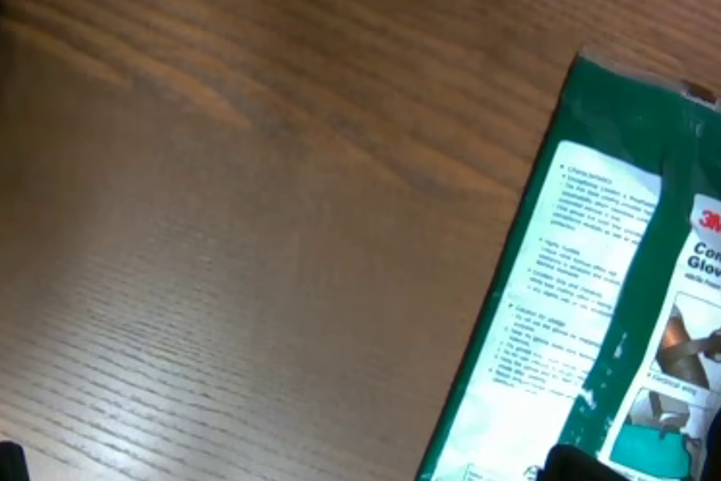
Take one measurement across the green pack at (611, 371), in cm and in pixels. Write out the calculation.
True size: about 12.1 cm
Edge pixels: (477, 322), (717, 411)
Size in the image = sqrt((717 - 477)^2 + (411 - 322)^2) = 256 px
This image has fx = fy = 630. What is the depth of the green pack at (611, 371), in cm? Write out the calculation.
Depth = focal length * true size / size in the image = 630 * 12.1 / 256 = 29.8 cm
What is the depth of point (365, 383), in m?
0.305
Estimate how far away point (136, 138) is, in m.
0.290
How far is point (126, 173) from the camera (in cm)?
29.1
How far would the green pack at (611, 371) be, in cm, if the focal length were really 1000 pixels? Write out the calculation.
Depth = focal length * true size / size in the image = 1000 * 12.1 / 256 = 47.3 cm
